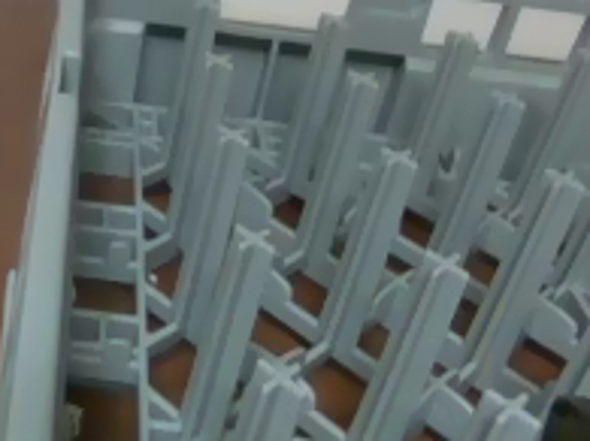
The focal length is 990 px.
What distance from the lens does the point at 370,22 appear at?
446 mm

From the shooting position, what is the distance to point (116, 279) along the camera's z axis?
0.370m

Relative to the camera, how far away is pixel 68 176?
0.844 ft

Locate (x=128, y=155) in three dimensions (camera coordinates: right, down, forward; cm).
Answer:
(-7.5, -2.9, 44.1)

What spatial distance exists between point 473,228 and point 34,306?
23.4cm

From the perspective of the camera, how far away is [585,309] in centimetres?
41.9

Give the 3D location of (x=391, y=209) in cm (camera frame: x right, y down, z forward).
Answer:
(2.9, -0.4, 33.6)

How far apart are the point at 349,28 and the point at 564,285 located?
0.136m

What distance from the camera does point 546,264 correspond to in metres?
0.353

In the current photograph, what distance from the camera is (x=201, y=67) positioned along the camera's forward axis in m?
0.455

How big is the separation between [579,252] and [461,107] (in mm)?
78

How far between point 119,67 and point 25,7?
0.510 feet

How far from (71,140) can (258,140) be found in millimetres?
212

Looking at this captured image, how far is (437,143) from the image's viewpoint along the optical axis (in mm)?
454

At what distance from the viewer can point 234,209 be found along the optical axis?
0.318 m

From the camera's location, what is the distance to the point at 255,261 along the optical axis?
0.269 m

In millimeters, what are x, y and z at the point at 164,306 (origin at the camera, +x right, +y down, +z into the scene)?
(-48, 31, 360)
